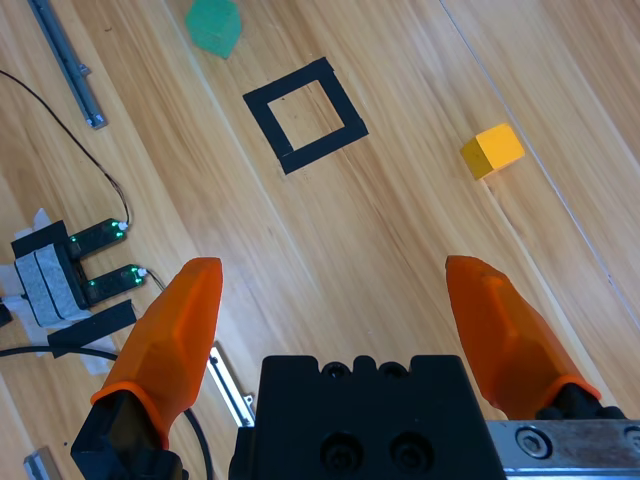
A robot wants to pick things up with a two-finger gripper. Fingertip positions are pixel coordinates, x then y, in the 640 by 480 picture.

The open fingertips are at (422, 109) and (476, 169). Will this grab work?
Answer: No

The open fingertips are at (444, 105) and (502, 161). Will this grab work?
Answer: No

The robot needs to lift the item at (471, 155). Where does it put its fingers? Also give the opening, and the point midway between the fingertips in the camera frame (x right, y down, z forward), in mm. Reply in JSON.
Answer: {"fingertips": [[457, 126], [514, 184]], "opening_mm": 87, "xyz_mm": [179, -100, 421]}

